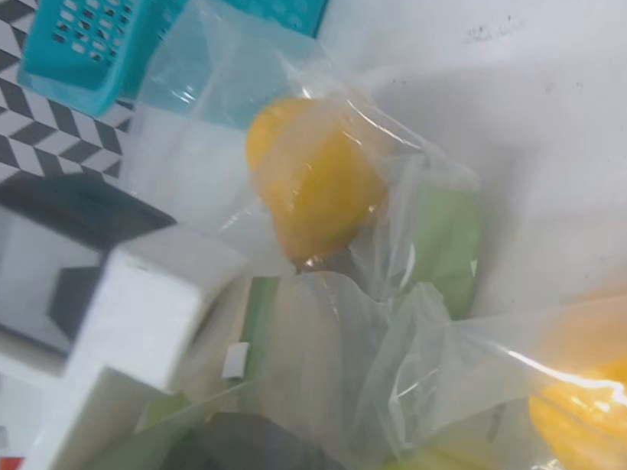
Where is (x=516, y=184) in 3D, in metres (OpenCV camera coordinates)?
(0.086, -0.021, 0.209)

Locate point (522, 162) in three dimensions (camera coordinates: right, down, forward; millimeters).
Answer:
(89, -30, 210)

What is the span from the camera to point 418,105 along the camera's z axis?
278 millimetres

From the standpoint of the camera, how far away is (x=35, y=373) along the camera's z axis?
128mm

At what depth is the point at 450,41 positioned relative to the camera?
272mm

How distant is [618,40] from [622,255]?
0.278 feet

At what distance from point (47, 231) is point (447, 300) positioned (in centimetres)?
13.3

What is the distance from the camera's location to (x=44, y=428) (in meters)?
0.13

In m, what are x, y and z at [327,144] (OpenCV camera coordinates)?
(0.008, -0.033, 0.218)

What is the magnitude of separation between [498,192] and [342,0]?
0.21 metres

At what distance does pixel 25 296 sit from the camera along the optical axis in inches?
5.09

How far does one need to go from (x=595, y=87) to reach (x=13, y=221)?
190mm

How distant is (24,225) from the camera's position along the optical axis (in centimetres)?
12.7

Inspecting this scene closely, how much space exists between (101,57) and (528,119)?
1.508 ft

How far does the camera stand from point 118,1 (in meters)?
0.57

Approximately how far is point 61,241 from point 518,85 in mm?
185

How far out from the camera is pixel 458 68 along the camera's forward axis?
262mm

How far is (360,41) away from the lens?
0.34 metres
